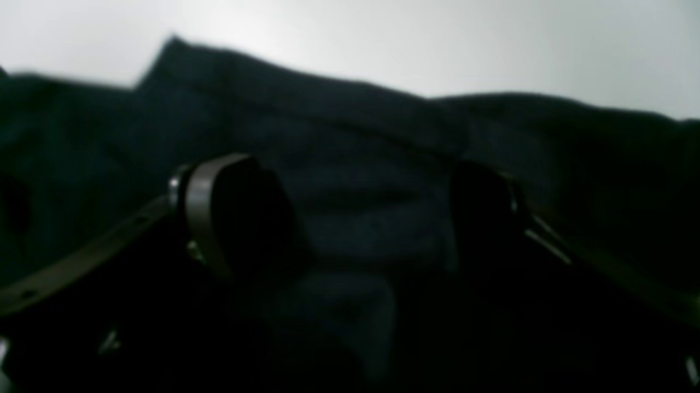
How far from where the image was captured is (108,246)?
0.058m

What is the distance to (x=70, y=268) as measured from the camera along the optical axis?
52 millimetres
